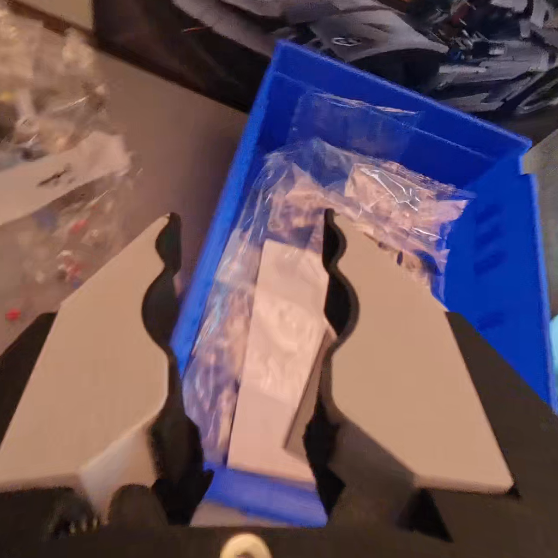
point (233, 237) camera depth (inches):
13.3
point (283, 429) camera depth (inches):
11.7
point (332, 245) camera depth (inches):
4.9
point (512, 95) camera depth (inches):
13.0
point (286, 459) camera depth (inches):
11.5
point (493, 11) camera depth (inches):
11.1
